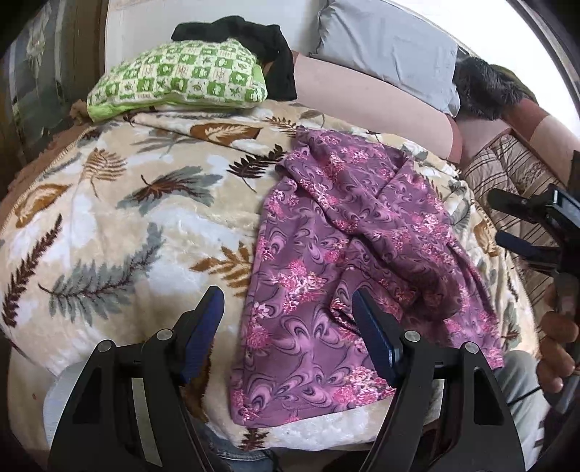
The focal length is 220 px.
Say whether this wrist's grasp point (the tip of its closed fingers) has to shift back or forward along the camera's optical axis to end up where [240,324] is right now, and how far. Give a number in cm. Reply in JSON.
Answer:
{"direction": "forward", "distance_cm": 7.0}

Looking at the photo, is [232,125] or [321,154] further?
[232,125]

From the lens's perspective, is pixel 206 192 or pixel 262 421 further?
pixel 206 192

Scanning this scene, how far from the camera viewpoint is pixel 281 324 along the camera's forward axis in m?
0.201

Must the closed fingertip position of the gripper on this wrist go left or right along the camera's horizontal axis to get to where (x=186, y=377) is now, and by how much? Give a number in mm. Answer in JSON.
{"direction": "left", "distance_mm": 35}

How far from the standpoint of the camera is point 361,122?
599 millimetres

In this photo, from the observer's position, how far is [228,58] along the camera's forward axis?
0.409 meters

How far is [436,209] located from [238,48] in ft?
2.111

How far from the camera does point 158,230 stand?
227 millimetres

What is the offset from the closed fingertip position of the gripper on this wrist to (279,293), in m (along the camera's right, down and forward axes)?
(-0.008, 0.020, 0.088)

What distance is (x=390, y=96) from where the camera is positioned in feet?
1.900

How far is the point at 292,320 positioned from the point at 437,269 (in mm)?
200

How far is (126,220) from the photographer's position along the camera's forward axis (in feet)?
0.777

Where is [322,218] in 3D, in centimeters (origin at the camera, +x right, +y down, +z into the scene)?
(4.7, -2.7, 29.3)

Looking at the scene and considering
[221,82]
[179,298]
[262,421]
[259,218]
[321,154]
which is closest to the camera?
[262,421]

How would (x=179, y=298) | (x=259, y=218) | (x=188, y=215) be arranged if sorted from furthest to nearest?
1. (x=259, y=218)
2. (x=188, y=215)
3. (x=179, y=298)

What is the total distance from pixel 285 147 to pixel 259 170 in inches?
4.47

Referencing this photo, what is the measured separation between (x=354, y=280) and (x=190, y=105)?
54.0 centimetres

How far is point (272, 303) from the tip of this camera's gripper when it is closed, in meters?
0.086

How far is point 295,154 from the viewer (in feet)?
1.182

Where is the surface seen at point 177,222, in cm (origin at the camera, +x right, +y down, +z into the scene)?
(-12.6, -1.9, 23.4)

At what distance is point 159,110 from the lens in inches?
17.77

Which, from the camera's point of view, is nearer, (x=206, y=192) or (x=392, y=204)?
(x=206, y=192)

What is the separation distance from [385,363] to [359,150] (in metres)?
0.506

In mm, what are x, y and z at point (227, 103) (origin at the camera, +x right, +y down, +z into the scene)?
(-148, -332, 467)

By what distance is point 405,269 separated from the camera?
0.244 m

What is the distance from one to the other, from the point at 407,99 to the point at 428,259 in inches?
26.05
